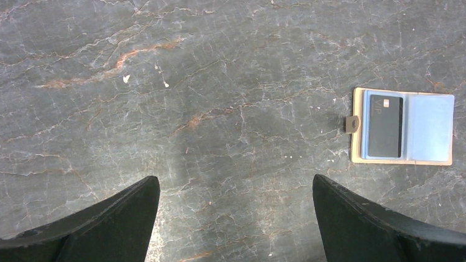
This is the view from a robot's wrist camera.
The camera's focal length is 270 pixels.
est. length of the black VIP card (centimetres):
8.5
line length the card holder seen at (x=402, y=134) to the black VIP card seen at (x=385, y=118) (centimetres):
3.5
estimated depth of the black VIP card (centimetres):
37.1
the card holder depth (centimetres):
37.8
